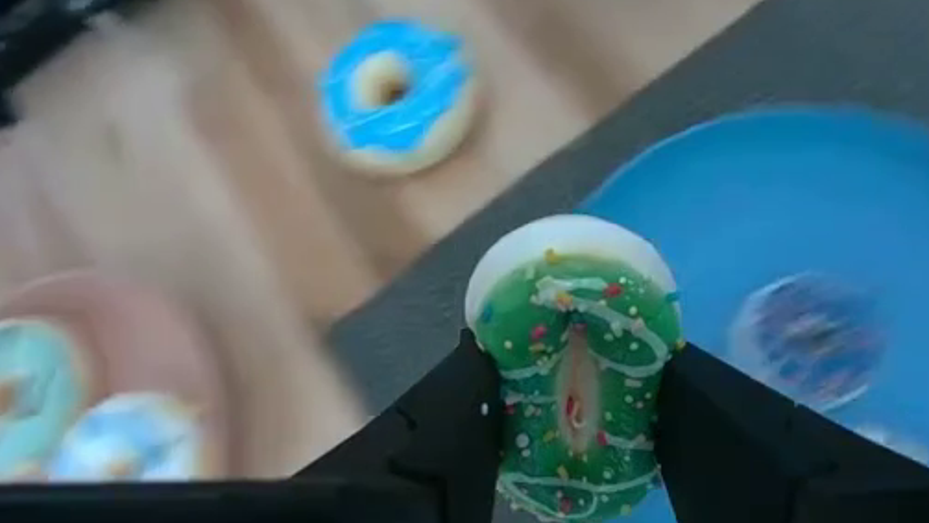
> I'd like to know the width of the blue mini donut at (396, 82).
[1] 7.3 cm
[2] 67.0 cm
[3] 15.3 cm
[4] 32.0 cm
[1]
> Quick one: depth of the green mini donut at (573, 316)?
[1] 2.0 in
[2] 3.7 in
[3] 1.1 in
[2]
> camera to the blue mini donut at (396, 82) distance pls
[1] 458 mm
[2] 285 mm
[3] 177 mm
[2]
